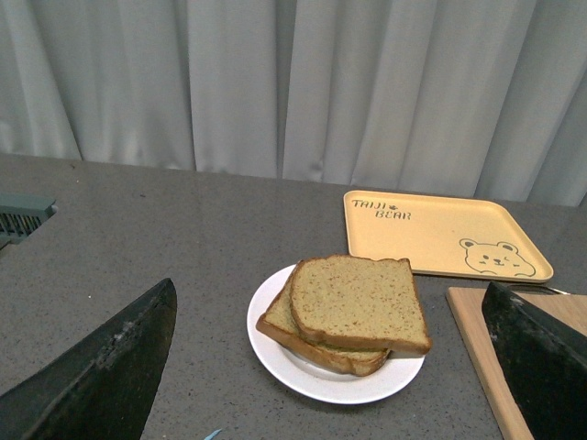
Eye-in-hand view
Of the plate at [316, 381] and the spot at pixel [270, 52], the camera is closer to the plate at [316, 381].
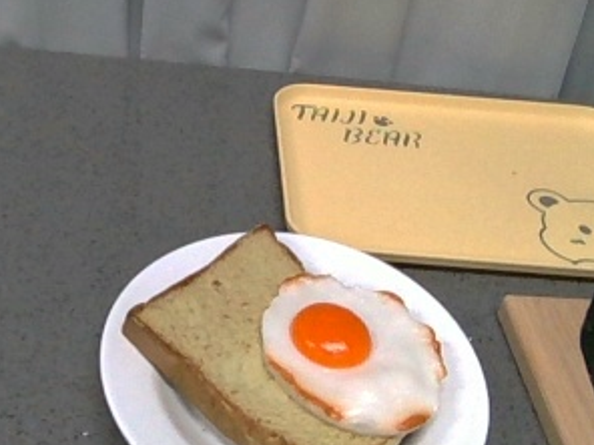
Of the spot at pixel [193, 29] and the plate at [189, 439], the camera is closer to the plate at [189, 439].
